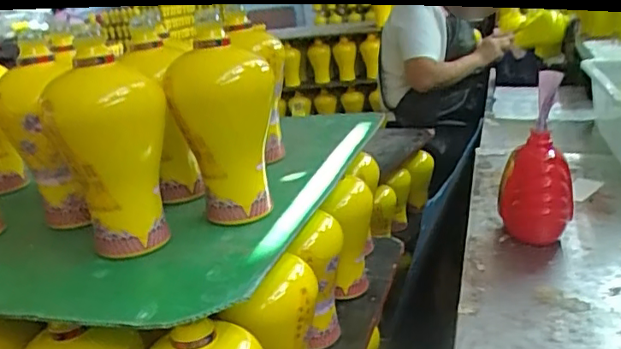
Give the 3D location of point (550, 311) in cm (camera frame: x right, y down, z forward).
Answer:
(26.4, 15.1, 62.5)

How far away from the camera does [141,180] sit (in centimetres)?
51.7

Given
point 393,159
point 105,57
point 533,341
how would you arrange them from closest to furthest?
point 105,57
point 533,341
point 393,159

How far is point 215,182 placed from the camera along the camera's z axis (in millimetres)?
555

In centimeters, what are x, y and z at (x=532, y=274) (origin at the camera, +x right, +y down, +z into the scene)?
(27.8, 12.5, 71.3)

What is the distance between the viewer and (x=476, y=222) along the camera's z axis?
0.843 meters

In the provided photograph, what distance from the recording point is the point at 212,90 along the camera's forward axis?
516 millimetres

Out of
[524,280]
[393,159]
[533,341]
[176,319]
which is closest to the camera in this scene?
[176,319]

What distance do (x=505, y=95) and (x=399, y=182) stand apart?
0.959 feet

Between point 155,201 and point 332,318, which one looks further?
point 332,318

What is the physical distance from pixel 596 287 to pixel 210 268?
18.19 inches

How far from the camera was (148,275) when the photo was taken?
48.5 cm

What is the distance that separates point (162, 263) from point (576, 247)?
1.793 feet

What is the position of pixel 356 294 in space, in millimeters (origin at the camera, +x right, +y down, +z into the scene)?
(64, 169, 798)

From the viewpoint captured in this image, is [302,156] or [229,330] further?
[302,156]

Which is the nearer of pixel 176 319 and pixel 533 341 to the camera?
pixel 176 319

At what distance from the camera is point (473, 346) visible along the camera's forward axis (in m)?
0.584

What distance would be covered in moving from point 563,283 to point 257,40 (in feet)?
1.496

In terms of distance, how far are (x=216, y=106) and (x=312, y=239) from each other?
0.213m

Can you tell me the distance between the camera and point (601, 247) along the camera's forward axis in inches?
29.64

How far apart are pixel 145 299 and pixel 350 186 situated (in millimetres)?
348

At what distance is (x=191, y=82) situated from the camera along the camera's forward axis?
531mm

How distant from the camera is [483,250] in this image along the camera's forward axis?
2.530ft
